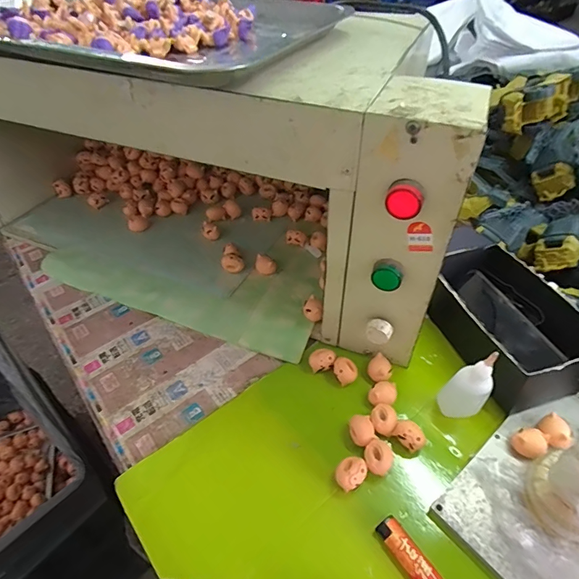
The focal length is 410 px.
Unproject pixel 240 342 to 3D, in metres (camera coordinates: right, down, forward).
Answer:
(-0.060, 0.065, 0.502)

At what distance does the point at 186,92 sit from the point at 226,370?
0.294m

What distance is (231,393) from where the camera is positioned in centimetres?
46.2

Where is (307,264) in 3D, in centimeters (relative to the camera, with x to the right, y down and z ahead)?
(2.6, -3.6, 59.5)

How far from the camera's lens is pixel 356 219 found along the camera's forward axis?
1.189ft

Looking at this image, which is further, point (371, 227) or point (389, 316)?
point (389, 316)

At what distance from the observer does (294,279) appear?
56.9cm

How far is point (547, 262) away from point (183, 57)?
485 millimetres

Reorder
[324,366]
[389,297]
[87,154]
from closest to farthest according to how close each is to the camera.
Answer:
[389,297], [324,366], [87,154]

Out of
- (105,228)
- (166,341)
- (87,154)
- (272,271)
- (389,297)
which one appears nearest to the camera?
(389,297)

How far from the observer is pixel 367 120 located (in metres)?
0.298

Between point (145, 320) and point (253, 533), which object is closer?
point (253, 533)

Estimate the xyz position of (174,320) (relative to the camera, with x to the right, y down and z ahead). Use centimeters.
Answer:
(-15.1, 4.0, 53.8)

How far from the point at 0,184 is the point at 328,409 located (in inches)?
26.62

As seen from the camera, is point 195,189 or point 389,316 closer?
point 389,316

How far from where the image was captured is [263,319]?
0.518 meters

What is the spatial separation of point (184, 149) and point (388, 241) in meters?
0.218

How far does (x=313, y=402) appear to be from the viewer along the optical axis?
44.4cm

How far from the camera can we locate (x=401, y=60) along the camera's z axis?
36.6 centimetres

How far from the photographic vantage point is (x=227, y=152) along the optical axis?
1.228ft

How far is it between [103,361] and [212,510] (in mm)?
235

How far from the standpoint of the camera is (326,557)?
345 mm

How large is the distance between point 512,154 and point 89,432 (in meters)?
1.309
